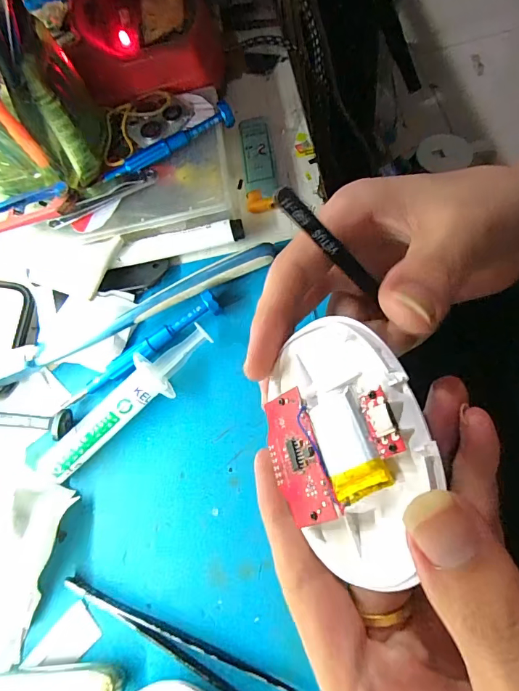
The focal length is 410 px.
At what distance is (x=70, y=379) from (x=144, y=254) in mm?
90

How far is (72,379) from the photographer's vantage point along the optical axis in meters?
0.266

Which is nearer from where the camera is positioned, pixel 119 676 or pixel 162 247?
pixel 119 676

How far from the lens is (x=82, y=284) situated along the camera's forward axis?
0.866 feet

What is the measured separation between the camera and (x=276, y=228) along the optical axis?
267 mm

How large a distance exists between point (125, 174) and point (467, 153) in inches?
37.16

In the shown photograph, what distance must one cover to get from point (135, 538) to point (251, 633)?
7.3 cm

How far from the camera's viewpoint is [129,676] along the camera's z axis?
211mm

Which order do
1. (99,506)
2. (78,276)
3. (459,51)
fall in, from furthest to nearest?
1. (459,51)
2. (78,276)
3. (99,506)

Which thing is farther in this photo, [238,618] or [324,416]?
[238,618]

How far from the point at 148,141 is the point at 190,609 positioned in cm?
27.0

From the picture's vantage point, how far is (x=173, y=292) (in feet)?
0.820

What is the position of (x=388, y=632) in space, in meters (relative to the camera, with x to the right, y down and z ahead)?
(0.042, 0.089, 0.141)

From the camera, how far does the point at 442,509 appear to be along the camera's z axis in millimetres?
105

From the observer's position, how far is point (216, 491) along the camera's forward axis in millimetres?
229

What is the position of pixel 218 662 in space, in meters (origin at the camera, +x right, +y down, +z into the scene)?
(-0.017, 0.139, 0.204)

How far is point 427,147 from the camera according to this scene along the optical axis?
910 mm

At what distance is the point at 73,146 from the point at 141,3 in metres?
0.127

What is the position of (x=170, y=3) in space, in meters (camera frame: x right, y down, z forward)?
(-0.061, -0.237, 0.260)

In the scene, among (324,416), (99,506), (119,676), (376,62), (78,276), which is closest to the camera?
(324,416)

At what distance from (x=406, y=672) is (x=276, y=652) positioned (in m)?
0.088

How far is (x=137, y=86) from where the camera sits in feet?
0.889
